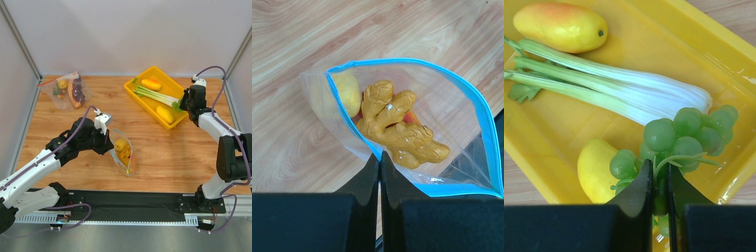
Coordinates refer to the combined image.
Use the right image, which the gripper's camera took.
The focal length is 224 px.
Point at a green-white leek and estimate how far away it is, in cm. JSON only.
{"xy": [609, 86], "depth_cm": 24.9}
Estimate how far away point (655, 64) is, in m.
0.283
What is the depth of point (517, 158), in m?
0.238
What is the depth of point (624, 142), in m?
0.278
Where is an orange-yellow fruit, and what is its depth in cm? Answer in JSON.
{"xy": [559, 26], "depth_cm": 25.4}
